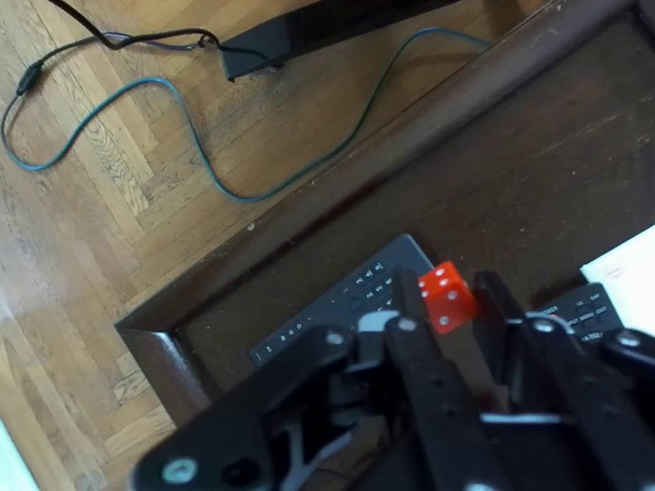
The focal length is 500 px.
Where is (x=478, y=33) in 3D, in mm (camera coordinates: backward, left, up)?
(-1022, -313, 440)

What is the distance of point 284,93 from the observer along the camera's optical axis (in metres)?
1.154

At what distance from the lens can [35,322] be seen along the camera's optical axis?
1.409 metres

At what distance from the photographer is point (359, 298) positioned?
1.295 ft

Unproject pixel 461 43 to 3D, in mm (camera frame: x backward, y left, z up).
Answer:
(-1030, -279, 421)

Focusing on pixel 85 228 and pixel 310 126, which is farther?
pixel 85 228

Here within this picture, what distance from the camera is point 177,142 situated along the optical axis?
1241mm

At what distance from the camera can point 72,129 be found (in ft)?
4.346

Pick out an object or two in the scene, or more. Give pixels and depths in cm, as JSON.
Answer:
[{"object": "small red die", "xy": [446, 294], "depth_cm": 16.0}, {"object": "dark desk", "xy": [561, 161], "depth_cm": 36.6}, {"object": "black remote", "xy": [336, 303], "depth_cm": 40.1}]

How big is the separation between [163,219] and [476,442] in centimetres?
127.4

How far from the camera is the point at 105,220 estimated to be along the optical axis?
132.0 centimetres

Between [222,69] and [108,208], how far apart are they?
0.464 metres

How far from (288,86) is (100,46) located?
1.662 feet

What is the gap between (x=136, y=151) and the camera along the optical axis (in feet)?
4.187

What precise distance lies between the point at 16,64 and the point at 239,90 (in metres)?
0.637

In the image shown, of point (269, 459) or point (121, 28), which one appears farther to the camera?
point (121, 28)

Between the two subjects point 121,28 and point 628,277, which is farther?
point 121,28

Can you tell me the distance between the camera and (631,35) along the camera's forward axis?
0.347 metres
